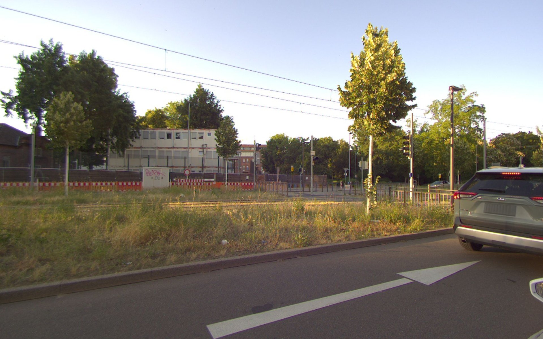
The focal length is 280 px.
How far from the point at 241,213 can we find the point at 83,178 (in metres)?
28.7

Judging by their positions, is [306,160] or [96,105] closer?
[96,105]

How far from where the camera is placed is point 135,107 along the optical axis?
119 ft

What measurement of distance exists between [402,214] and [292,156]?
61.1m

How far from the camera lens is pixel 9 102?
33372mm

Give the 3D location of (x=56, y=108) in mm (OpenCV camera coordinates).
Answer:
(-12779, -3540, 16360)

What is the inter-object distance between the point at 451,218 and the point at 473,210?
0.39m

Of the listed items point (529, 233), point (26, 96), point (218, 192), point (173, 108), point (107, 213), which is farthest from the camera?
point (173, 108)

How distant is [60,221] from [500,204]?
373 inches

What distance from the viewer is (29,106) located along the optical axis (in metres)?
30.2

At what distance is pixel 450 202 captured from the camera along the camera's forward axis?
5.38 m

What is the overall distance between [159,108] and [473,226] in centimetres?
6883

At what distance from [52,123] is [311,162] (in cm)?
4099

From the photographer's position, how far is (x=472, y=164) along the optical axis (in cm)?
6254

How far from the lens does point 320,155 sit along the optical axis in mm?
51591

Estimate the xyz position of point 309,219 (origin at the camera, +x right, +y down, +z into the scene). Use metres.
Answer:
(1.00, 1.28, 7.76)

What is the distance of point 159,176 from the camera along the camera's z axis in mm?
25027

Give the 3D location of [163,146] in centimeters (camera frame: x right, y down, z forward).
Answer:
(-1695, -373, 4279)

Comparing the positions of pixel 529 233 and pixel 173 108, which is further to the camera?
pixel 173 108

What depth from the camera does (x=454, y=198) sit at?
522 centimetres

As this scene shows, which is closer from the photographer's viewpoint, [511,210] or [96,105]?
[511,210]

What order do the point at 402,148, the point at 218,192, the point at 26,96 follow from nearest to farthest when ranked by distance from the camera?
1. the point at 402,148
2. the point at 218,192
3. the point at 26,96

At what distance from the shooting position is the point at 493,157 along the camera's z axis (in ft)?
207
